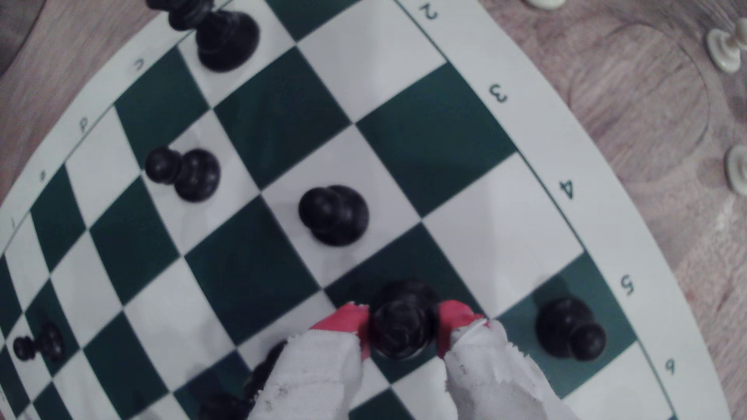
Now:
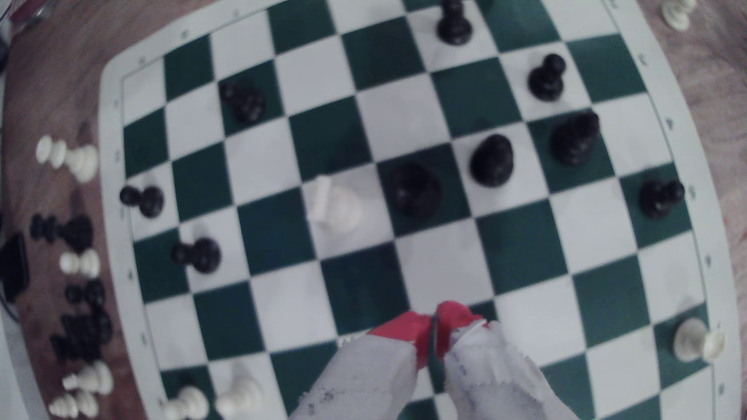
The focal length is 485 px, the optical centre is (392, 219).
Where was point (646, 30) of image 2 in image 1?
[490, 32]
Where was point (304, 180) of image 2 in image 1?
[123, 418]
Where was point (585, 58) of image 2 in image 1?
[391, 137]
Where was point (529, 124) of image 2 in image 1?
[328, 290]
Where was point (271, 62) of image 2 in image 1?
[47, 283]
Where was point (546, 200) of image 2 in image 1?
[388, 391]
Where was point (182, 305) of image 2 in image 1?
out of view
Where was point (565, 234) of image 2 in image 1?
out of view
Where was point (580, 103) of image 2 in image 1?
[399, 224]
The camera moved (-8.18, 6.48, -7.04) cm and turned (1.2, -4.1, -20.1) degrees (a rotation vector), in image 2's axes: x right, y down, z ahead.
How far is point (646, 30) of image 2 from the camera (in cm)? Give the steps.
Same point in image 1: (490, 32)
Lens distortion: too large to triangulate
Depth by eye ≈ 21.5 cm
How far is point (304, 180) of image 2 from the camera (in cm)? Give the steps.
Same point in image 1: (123, 418)
Lens distortion: too large to triangulate
Depth by eye ≈ 23.2 cm
